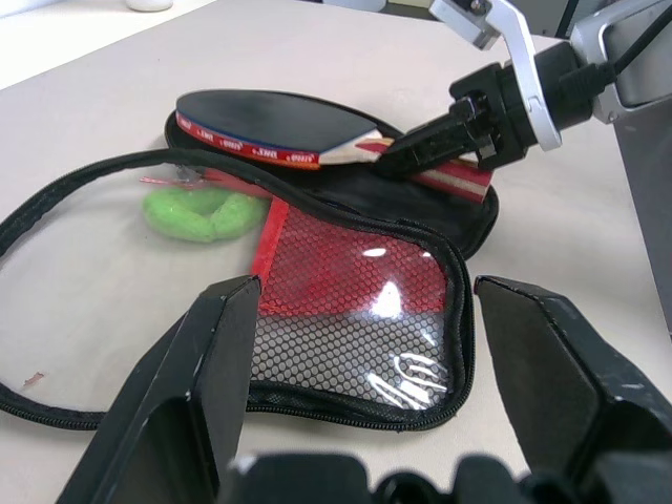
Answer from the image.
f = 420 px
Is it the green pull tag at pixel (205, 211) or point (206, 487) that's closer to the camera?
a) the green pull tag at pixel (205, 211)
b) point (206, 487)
b
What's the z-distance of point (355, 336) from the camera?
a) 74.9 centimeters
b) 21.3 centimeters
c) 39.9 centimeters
b
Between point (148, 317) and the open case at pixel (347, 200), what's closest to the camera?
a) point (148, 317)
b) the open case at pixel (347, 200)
a
